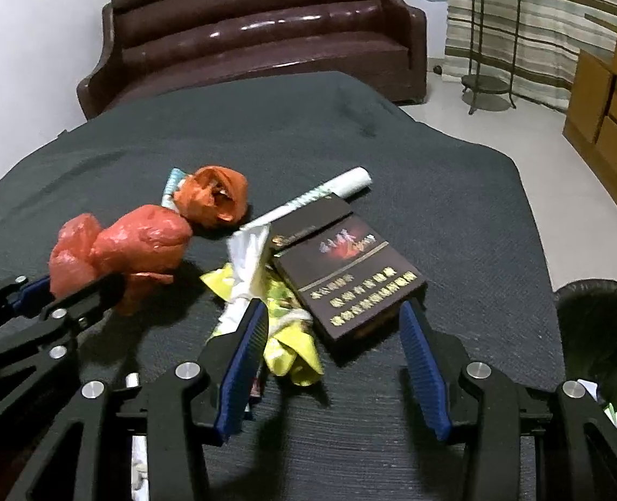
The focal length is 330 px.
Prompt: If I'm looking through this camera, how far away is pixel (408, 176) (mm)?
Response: I'd say 232 millimetres.

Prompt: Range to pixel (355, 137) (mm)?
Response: Approximately 287 millimetres.

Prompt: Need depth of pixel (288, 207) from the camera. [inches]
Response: Looks like 8.6 inches.

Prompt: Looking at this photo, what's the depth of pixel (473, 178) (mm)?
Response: Depth: 221 millimetres.

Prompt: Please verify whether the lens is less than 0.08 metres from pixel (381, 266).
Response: no

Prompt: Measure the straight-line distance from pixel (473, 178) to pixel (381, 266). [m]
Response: Just about 0.125 metres.

